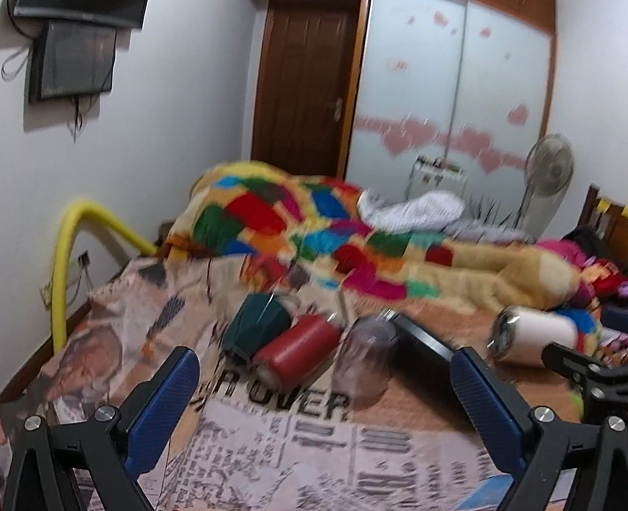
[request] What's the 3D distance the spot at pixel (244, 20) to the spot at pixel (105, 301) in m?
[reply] 2.64
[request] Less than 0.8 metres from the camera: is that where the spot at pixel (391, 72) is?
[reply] no
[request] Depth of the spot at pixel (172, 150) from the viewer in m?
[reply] 1.65
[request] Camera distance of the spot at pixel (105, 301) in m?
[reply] 0.50
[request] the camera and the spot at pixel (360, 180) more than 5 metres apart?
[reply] no
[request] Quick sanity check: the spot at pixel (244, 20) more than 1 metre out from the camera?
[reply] yes
